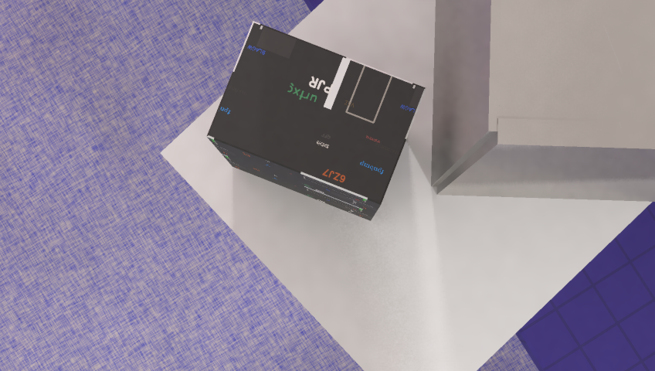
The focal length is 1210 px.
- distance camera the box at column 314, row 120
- Approx. 22.5 inches
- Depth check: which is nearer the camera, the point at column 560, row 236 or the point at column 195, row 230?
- The point at column 560, row 236
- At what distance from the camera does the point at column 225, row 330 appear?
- Approx. 57.2 inches
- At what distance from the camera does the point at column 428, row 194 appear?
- Approx. 28.4 inches
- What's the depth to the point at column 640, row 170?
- Approx. 21.1 inches
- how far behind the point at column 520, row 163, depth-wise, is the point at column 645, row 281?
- Approx. 7.6 inches
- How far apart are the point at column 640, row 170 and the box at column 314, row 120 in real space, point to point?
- Approx. 5.9 inches
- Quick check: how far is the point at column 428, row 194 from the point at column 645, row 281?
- Approx. 5.4 inches
